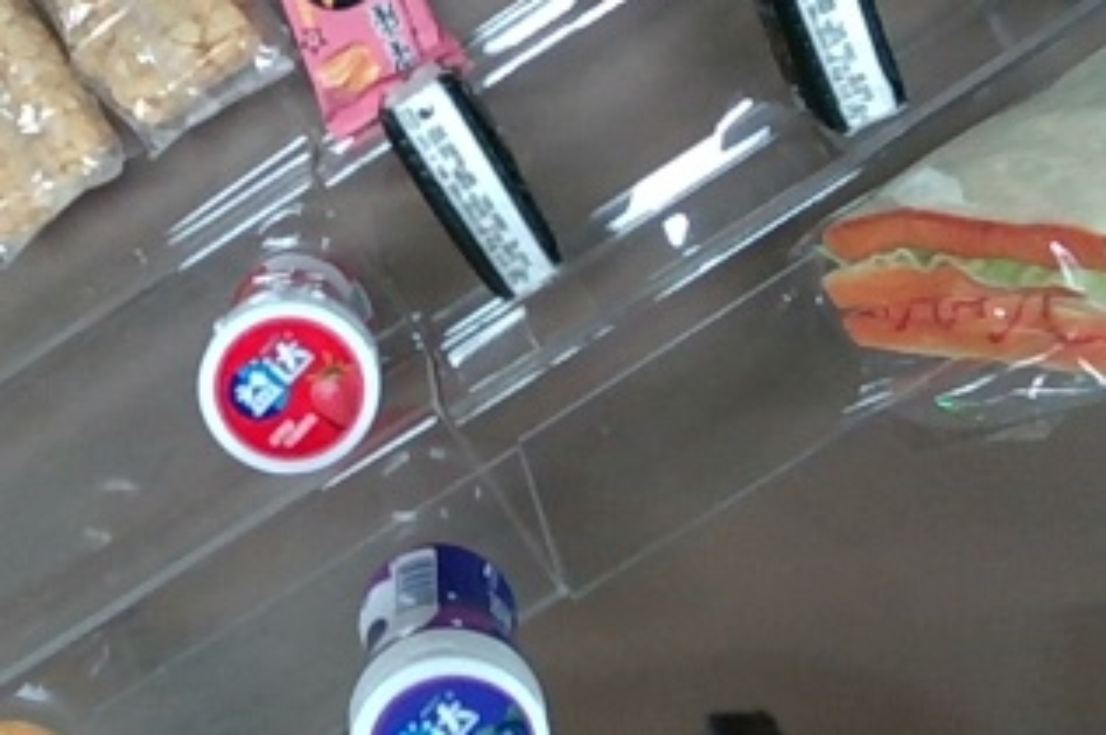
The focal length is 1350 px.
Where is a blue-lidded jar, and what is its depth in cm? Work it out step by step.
Position in the image: (449, 708)
Endpoints: (355, 691), (540, 691)
Size in the image = 540 - 355 = 185 px
Physical size ≈ 5.1 cm
Depth = focal length · physical size / size in the image = 1350 · 5.1 / 185 = 37.2 cm
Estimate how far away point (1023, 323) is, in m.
0.354
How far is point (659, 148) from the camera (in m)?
0.564
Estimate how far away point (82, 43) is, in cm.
51.7
